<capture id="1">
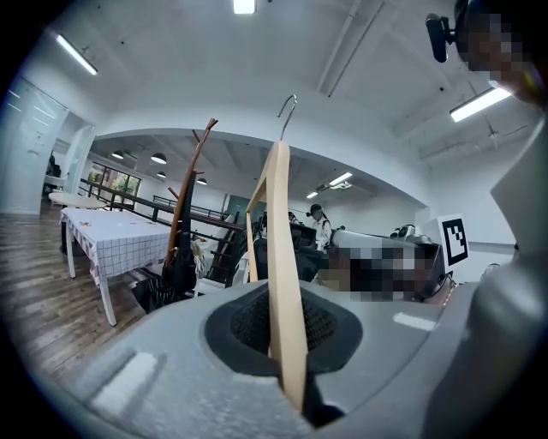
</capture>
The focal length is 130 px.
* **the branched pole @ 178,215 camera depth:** 0.67 meters
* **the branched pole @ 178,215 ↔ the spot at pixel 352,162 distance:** 2.05 meters
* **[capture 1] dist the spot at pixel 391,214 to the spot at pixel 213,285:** 4.62 meters
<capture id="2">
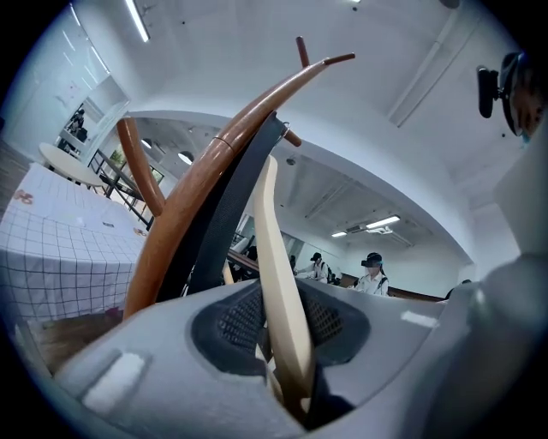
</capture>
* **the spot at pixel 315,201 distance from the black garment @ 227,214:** 4.43 meters
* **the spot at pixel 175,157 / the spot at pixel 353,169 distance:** 6.71 meters
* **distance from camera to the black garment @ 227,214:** 0.11 meters
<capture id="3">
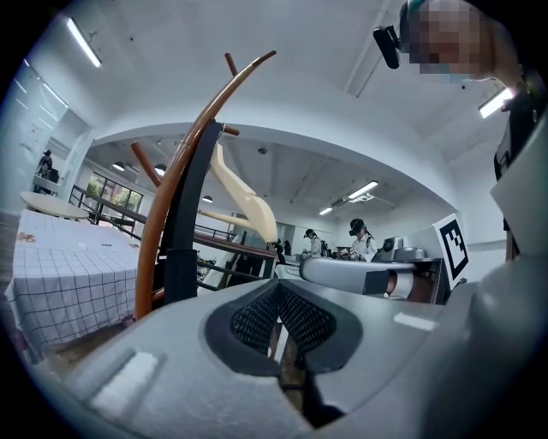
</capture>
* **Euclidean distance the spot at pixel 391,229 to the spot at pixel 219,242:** 4.67 meters
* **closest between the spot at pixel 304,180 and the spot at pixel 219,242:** the spot at pixel 219,242
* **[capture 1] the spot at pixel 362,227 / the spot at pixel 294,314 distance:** 5.00 meters
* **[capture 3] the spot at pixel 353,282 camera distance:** 0.10 meters
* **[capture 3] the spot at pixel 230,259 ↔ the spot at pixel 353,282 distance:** 4.13 meters
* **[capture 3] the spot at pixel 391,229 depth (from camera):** 3.23 meters
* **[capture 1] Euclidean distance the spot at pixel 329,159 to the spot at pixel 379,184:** 1.02 meters
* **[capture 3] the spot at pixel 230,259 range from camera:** 3.77 meters
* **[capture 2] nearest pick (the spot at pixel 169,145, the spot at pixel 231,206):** the spot at pixel 231,206
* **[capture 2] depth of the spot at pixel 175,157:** 4.63 meters
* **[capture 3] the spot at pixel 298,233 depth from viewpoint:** 5.23 meters
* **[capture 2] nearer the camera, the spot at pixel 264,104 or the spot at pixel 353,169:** the spot at pixel 264,104
